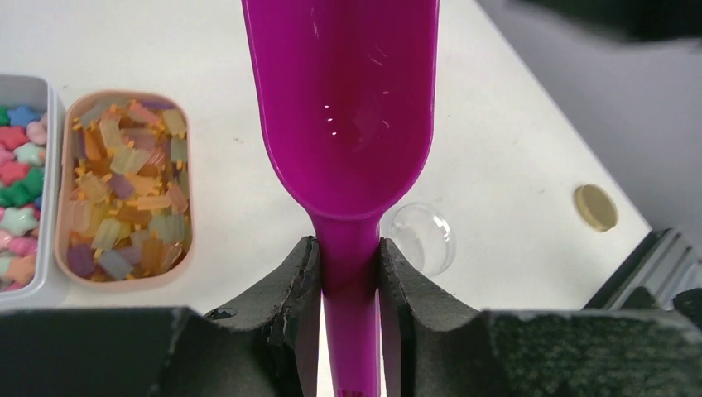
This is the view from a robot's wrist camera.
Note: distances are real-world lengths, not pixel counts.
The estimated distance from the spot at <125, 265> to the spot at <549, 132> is 707 mm.
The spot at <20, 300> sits 251 mm from the camera.
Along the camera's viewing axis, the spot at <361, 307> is 136 mm out.
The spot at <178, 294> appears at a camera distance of 328 mm.
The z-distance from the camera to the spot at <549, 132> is 680 mm.
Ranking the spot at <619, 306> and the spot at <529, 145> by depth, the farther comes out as the spot at <529, 145>.
